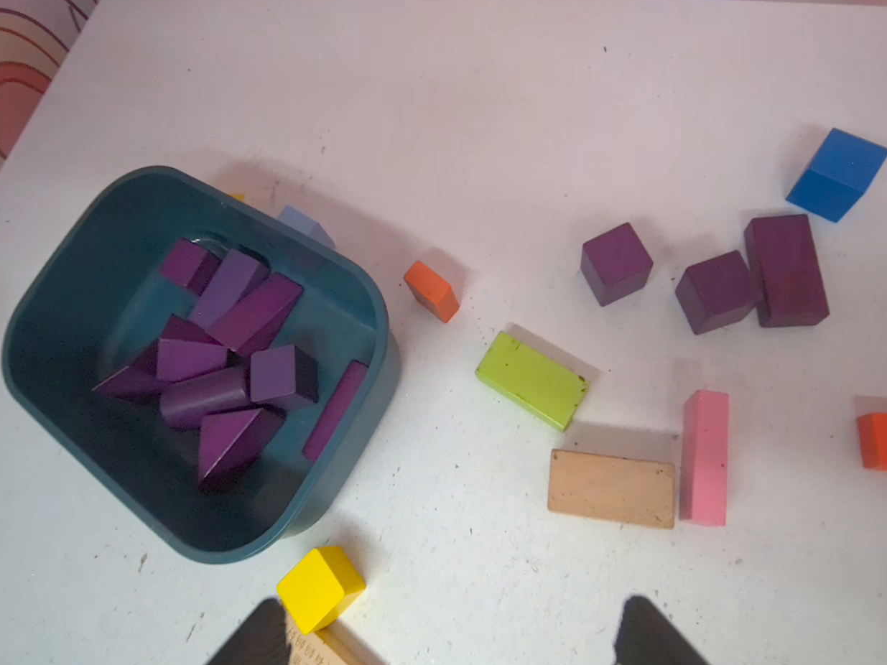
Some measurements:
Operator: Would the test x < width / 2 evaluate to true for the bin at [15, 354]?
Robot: yes
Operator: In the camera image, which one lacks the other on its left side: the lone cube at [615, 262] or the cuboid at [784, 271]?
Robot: the lone cube
